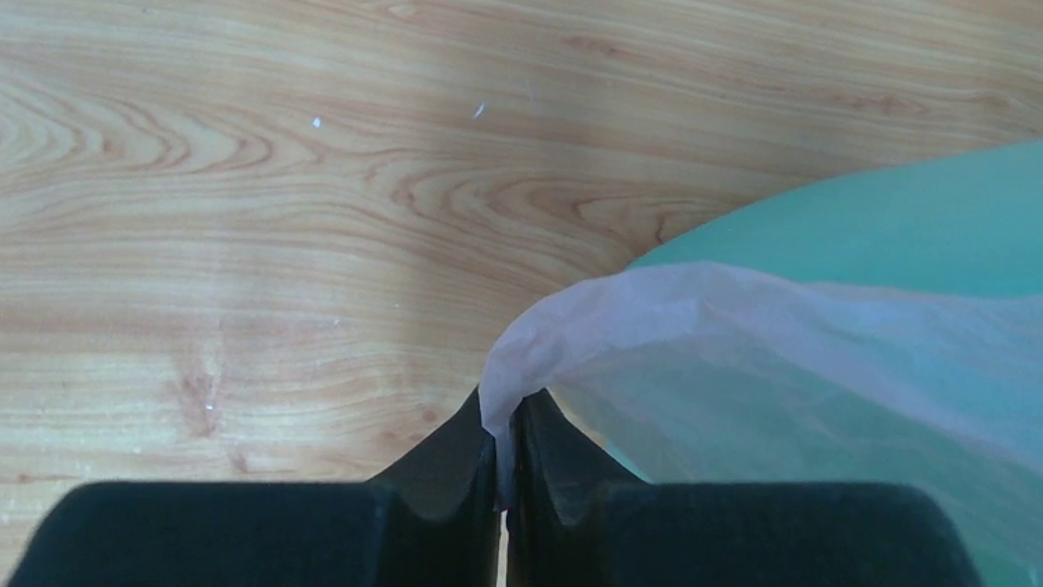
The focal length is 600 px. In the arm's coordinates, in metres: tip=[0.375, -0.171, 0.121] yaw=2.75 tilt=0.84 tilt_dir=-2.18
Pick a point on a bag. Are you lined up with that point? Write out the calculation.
Bag: at (746, 376)
Spot straight below the gripper: (452, 336)
Gap right in the picture ≈ 0.094 m
Gap up in the picture ≈ -0.007 m
Picture right, in the arm's axes = (cos(yaw), sin(yaw)) = (cos(2.75), sin(2.75)) = (-0.924, 0.382)
Picture up, in the arm's axes = (-sin(yaw), cos(yaw)) = (-0.382, -0.924)
Move = gap right × picture right + gap up × picture up = 0.094 × (-0.924, 0.382) + (-0.007) × (-0.382, -0.924) = (-0.084, 0.042) m
Target = tip + move = (0.375, -0.171) + (-0.084, 0.042) = (0.291, -0.129) m
Length of the move = √((-0.084)² + 0.042²) = 0.094 m
Lined up (within 0.02 m)? 0.094 ≥ 0.02, so no
